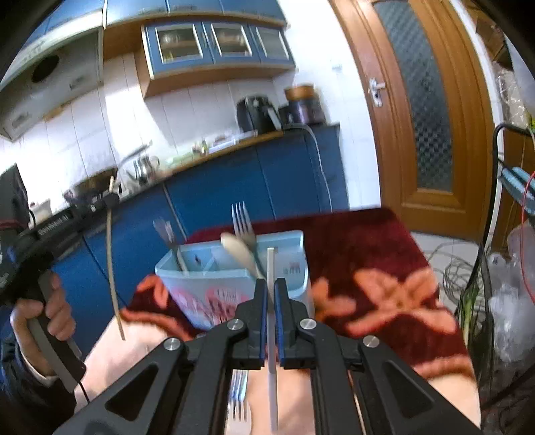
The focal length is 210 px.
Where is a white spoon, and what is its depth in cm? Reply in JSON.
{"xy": [233, 245], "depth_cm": 23.0}
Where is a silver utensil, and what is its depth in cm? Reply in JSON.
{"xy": [162, 227], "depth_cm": 26.6}
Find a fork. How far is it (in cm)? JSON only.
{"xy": [244, 231], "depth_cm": 24.0}
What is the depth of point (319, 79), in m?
1.173
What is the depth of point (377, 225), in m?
0.380
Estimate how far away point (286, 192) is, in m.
1.118
